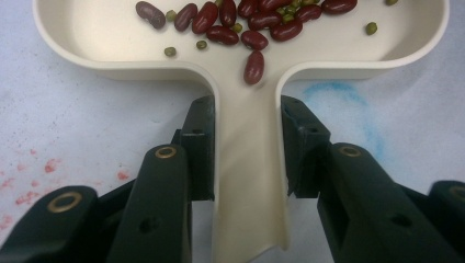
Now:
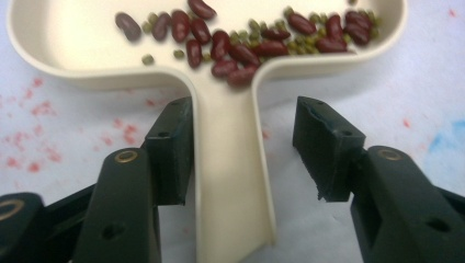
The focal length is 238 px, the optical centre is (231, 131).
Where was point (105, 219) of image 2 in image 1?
on the gripper
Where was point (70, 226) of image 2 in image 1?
on the gripper
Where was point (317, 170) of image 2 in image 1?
on the gripper
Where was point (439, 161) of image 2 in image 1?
hidden
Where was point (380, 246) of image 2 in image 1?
on the gripper
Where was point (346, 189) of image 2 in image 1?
on the gripper
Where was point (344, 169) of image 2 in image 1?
on the gripper
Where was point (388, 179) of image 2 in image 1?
on the gripper
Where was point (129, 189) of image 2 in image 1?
on the gripper
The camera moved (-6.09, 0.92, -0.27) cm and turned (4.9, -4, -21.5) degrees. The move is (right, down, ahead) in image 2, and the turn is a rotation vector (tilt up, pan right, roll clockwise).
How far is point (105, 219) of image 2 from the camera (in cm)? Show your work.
In image 1: it moves with the camera, so can't triangulate
Depth by eye ≈ 4.5 cm
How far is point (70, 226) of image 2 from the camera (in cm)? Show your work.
In image 1: it moves with the camera, so can't triangulate
Depth by eye ≈ 5.5 cm
